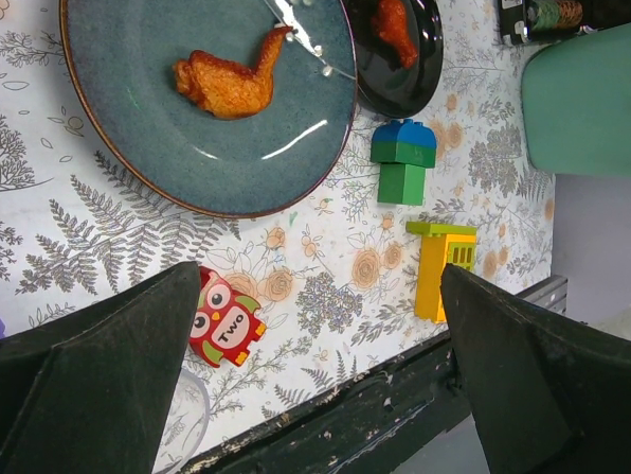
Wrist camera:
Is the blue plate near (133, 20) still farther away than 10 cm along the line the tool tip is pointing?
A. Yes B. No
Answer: A.
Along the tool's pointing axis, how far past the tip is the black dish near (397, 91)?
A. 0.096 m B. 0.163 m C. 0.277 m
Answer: C.
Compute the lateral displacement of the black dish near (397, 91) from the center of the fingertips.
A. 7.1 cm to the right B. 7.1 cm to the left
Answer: A.
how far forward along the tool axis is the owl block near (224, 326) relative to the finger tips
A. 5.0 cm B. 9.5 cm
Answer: A.
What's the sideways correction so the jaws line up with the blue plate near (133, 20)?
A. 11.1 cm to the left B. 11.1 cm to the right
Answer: A.
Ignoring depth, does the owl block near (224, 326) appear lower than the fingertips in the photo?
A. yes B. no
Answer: A.
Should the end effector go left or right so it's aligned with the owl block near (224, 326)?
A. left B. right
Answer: A.
